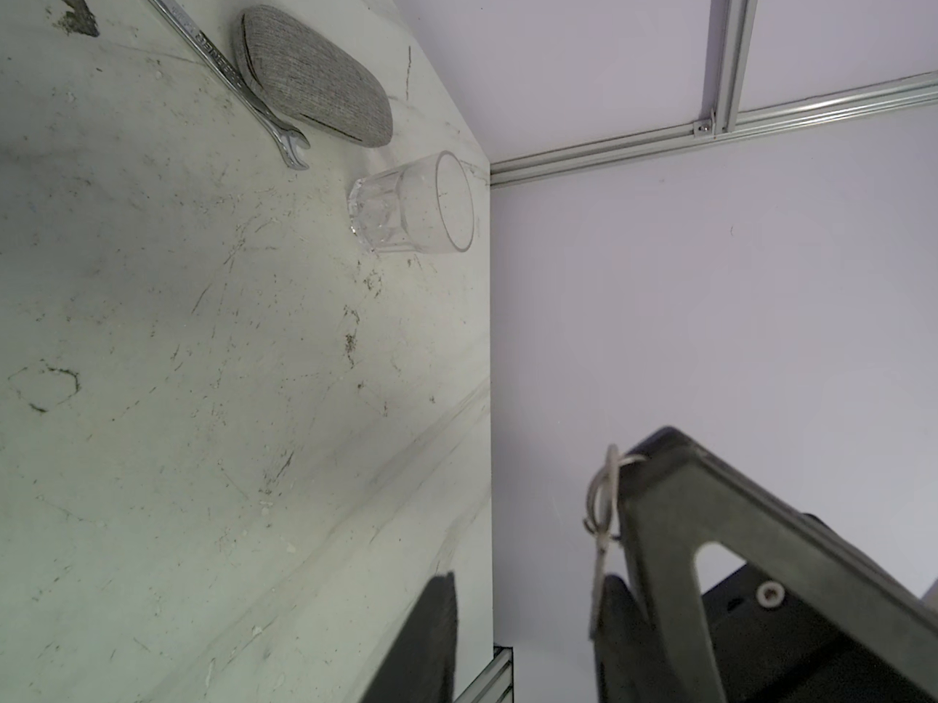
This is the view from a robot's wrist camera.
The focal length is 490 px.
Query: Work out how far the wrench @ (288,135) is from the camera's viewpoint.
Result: approximately 36.2 centimetres
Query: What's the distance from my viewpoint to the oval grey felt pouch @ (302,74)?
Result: approximately 33.6 centimetres
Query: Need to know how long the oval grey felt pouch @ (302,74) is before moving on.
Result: approximately 14.3 centimetres
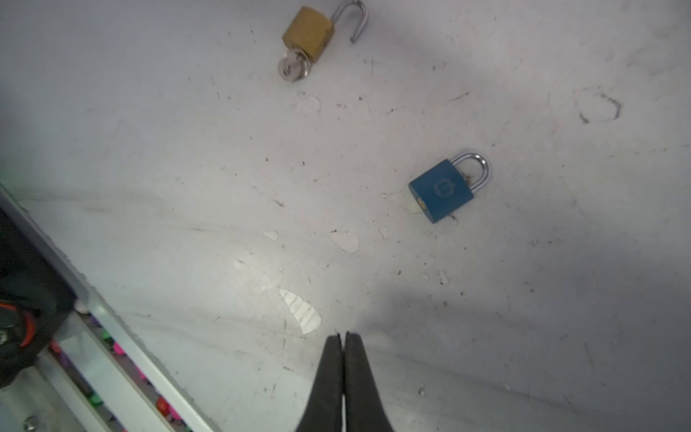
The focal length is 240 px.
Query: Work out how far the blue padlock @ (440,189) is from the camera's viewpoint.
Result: approximately 12.8 centimetres
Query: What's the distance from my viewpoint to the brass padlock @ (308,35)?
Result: approximately 15.0 centimetres
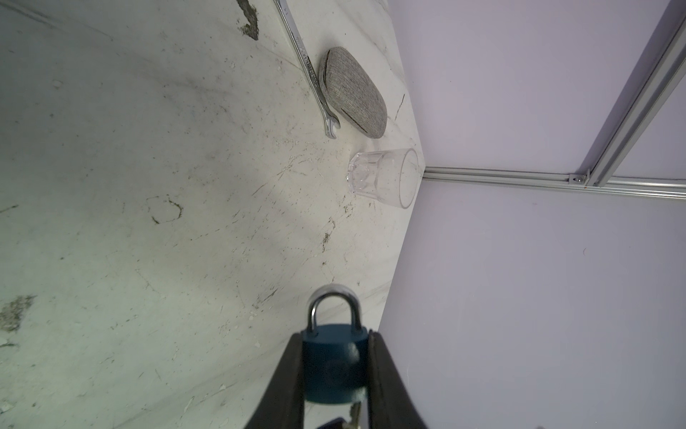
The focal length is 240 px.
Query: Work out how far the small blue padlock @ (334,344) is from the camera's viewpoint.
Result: approximately 8.2 centimetres
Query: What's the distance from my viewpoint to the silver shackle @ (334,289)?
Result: approximately 9.1 centimetres
